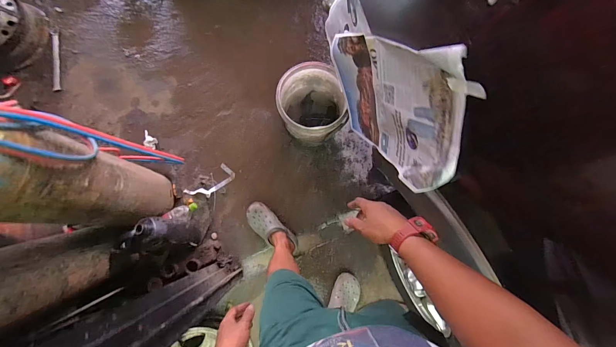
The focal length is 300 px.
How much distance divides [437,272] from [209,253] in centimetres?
111.0

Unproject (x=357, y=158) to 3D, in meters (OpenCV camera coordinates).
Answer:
(0.246, -0.075, 1.479)

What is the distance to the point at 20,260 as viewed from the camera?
840mm

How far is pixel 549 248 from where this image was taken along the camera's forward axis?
1.737 ft

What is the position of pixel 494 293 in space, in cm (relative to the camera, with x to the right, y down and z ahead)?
(22.2, 14.3, 35.6)

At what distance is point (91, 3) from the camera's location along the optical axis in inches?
61.51

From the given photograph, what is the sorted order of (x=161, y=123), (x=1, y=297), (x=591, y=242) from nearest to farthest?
(x=591, y=242) → (x=1, y=297) → (x=161, y=123)

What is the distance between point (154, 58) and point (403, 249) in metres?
1.571

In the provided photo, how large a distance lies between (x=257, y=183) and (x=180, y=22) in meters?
0.957

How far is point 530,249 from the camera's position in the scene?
0.580 metres

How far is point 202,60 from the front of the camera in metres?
1.539

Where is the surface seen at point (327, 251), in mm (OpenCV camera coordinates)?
(93, 364, 1399)

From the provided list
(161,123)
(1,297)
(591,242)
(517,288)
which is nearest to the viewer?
(591,242)

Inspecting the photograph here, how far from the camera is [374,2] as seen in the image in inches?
25.57

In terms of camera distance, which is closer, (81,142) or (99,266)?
(81,142)

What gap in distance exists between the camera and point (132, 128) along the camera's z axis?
144.0cm

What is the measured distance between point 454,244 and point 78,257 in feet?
3.777

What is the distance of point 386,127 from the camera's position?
76.0cm

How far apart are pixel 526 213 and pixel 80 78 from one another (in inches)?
74.01

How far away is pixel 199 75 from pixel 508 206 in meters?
1.450

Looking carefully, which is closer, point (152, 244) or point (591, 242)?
point (591, 242)

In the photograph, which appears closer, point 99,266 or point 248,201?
point 99,266

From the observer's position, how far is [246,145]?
1.491 meters
